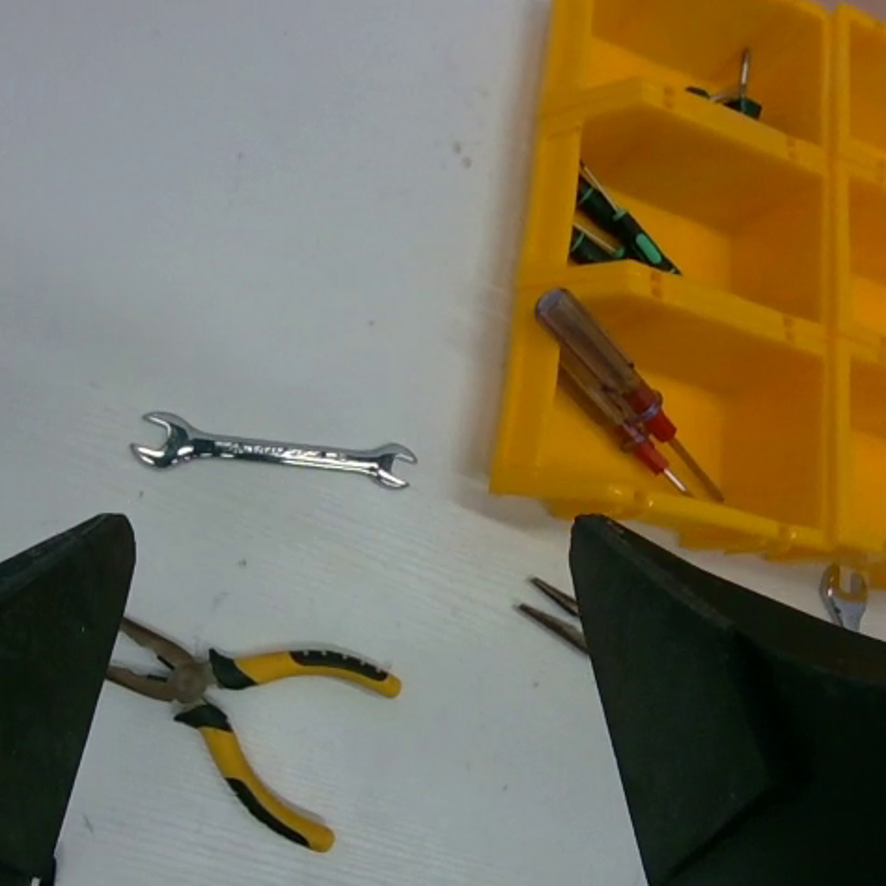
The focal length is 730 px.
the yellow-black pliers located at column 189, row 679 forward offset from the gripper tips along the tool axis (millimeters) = 51
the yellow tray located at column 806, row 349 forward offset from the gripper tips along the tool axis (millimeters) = 214
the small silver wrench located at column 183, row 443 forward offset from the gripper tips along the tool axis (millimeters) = 157
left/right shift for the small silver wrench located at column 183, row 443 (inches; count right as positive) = -4
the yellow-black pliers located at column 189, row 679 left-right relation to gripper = left
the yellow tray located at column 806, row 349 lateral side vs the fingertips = right
